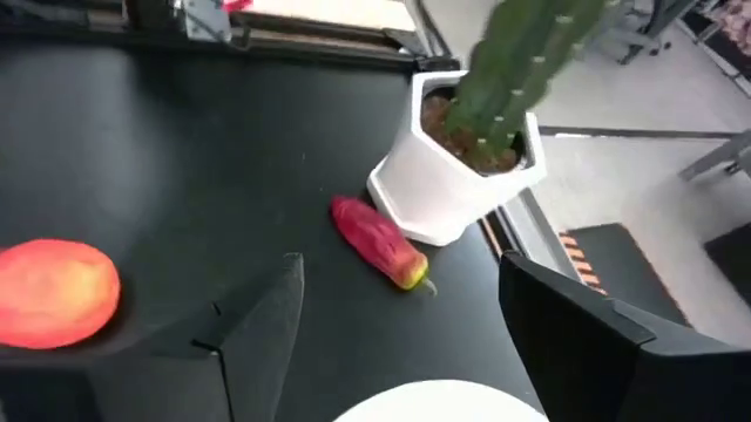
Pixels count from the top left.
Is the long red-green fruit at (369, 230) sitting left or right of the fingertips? left
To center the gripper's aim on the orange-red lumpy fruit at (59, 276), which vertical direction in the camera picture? down
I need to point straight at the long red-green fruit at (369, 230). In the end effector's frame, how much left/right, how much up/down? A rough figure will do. 0.02 meters left / 0.10 meters down
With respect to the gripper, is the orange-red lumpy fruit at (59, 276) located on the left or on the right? left
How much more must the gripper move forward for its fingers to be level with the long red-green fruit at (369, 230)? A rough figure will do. 0.25 meters
